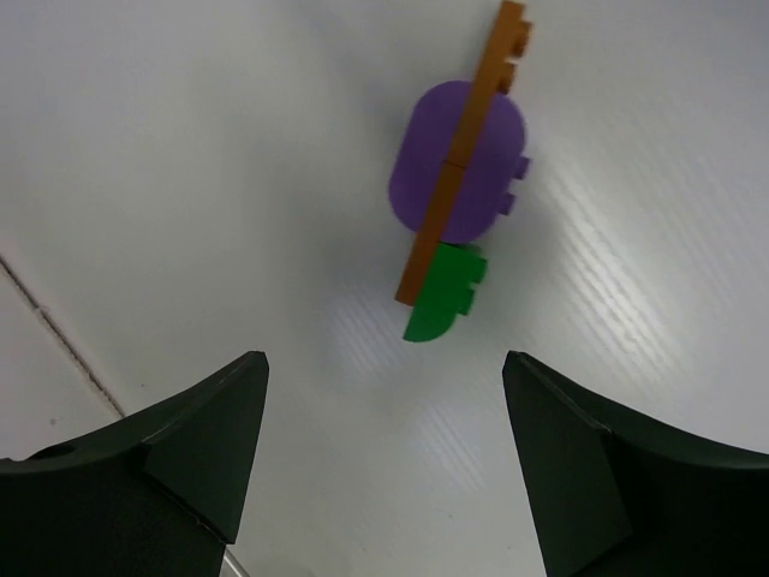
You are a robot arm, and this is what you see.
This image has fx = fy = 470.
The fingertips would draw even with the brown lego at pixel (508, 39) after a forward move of 110 mm.
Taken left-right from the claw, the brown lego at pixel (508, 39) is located 48 mm right.
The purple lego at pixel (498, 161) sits 96 mm from the gripper's fingertips.
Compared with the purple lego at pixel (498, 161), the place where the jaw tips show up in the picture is lower.
